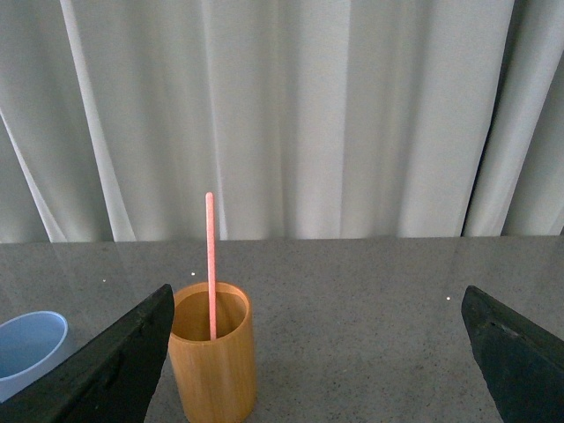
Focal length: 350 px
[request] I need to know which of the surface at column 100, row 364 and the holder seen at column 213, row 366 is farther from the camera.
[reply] the holder seen at column 213, row 366
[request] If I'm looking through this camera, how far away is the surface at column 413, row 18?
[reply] 48.3cm
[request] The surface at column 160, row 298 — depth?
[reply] 9.1cm
